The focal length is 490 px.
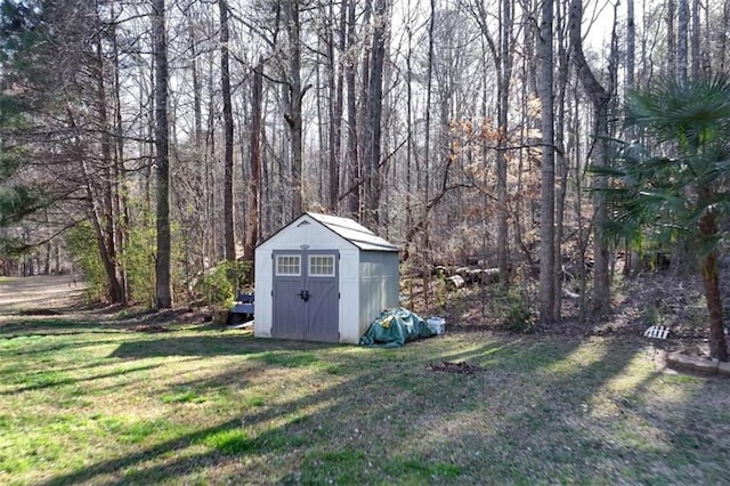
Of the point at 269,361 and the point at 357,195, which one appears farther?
the point at 357,195

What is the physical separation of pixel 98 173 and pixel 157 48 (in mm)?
3644

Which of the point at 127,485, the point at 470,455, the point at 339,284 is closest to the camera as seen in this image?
the point at 127,485

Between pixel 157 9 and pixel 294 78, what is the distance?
3330 millimetres

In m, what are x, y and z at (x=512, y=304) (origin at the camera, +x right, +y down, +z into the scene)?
(2.90, 1.20, 9.65)

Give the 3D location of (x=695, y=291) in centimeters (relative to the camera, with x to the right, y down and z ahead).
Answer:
(693, 102, 1031)

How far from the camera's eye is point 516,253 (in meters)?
13.5

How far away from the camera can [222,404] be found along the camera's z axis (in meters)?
4.61

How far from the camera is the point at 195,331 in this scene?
33.0ft

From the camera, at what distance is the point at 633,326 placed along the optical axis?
884cm

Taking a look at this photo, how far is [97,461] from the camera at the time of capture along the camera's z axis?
325 cm

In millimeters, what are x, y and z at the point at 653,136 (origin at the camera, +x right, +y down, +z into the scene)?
(3645, -1350, 6223)

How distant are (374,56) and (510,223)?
621 centimetres

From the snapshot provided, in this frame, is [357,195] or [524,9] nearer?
[524,9]

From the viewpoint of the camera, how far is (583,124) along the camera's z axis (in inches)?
859

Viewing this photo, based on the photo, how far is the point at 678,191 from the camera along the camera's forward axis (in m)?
5.81

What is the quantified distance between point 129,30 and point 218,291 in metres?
6.95

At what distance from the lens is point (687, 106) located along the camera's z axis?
5629mm

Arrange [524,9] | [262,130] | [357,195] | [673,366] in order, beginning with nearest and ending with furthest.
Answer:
[673,366], [524,9], [357,195], [262,130]

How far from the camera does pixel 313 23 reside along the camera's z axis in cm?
1257

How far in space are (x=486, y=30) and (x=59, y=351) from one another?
36.8 feet

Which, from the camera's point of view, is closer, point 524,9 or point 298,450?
point 298,450

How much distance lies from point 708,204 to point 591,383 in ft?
7.97
